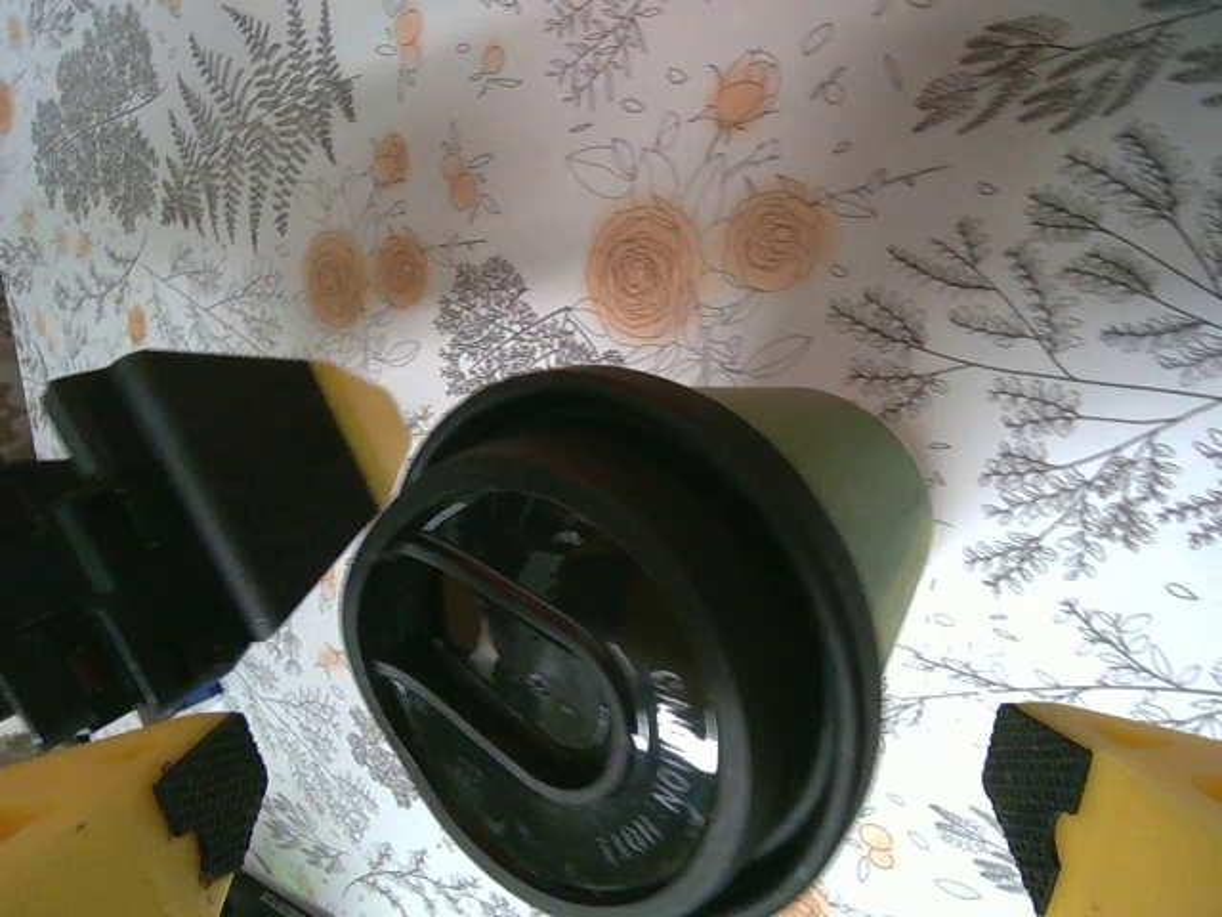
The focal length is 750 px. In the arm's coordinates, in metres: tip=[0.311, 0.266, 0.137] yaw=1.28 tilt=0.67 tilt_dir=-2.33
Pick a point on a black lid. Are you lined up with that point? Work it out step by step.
Black lid: at (611, 671)
Where the gripper would land, going straight down: (638, 732)
Gap right in the picture: about -0.004 m
Gap up in the picture: about 0.008 m
Picture right, in the arm's axes = (cos(yaw), sin(yaw)) = (cos(1.28), sin(1.28)) = (0.287, 0.958)
Picture up, in the arm's axes = (-sin(yaw), cos(yaw)) = (-0.958, 0.287)
Move = gap right * picture right + gap up * picture up = -0.004 * (0.287, 0.958) + 0.008 * (-0.958, 0.287) = (-0.009, -0.002) m
New position = tip + move = (0.311, 0.266) + (-0.009, -0.002) = (0.302, 0.264) m
Distance to move = sqrt((-0.009)^2 + (-0.002)^2) = 0.009 m
Lined up (within 0.02 m)? 0.009 < 0.02, so yes
